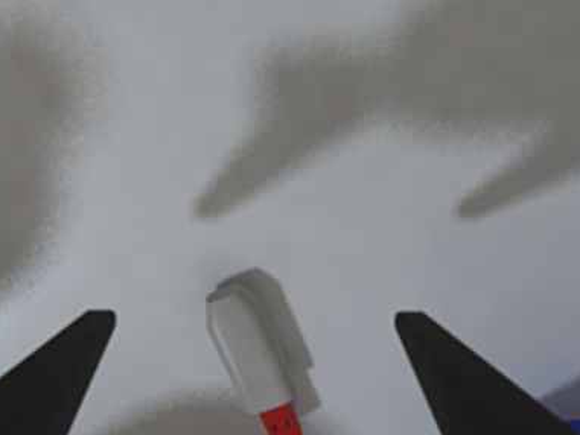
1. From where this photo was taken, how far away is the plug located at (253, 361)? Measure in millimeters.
157mm
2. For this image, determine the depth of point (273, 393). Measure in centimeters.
16.0cm
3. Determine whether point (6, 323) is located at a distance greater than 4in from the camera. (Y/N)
Y
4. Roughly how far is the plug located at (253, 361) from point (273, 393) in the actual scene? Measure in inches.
0.4in
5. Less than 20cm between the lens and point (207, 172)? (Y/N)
Y
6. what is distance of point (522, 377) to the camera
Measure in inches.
6.9in
